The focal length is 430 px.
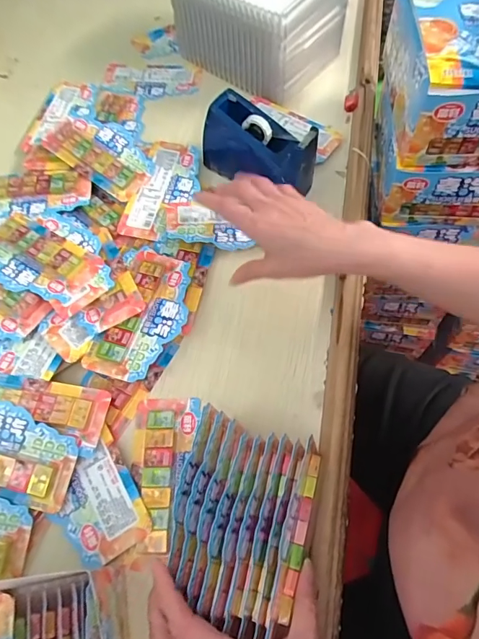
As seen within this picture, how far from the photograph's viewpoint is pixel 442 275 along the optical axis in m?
0.350

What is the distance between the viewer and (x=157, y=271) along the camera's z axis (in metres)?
0.461

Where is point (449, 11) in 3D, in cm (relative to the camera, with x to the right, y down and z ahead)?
(21.2, -31.0, 43.7)

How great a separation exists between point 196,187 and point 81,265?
0.576 ft

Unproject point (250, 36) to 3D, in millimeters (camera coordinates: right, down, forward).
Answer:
(14, -361, 553)

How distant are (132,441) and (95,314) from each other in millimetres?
130

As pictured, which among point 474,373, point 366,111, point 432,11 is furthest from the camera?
point 474,373

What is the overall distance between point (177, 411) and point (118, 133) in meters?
0.362

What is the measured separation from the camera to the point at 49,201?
521 millimetres

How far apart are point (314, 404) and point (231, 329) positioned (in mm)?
113

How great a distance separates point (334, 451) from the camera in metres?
0.384

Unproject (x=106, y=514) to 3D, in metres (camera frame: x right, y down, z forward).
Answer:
(-0.114, 0.168, 0.372)

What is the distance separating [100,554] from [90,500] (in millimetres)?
44

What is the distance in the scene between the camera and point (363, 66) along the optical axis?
62.6 centimetres

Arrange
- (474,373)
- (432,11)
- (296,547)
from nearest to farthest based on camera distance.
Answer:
(296,547), (432,11), (474,373)

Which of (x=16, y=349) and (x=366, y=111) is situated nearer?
(x=16, y=349)

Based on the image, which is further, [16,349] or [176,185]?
[176,185]

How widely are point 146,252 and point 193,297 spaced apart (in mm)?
76

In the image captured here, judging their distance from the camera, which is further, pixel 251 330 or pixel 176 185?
pixel 176 185

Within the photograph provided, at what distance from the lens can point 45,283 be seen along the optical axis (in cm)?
44.8

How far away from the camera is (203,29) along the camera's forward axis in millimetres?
602

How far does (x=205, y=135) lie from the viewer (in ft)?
1.742

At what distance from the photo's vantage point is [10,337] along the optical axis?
43.4cm
